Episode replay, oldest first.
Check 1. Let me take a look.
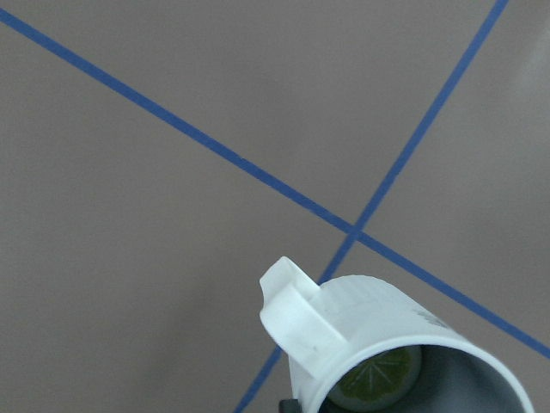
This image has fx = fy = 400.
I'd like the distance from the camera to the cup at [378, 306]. around 180mm
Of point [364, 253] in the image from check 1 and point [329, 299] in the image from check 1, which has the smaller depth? point [329, 299] in the image from check 1
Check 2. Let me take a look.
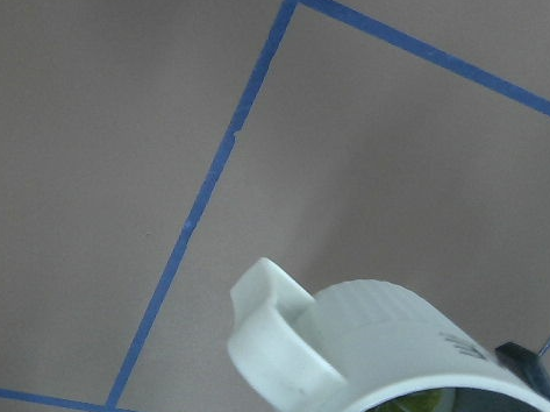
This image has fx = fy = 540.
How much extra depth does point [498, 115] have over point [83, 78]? around 75mm
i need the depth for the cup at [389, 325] around 186mm
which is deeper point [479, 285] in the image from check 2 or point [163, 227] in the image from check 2 point [479, 285] in the image from check 2
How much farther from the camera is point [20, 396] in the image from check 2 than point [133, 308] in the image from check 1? 77mm
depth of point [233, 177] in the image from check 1 around 380mm
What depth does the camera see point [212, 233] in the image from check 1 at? around 384mm
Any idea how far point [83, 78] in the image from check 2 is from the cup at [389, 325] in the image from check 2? around 259mm
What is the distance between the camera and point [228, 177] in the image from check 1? around 380mm
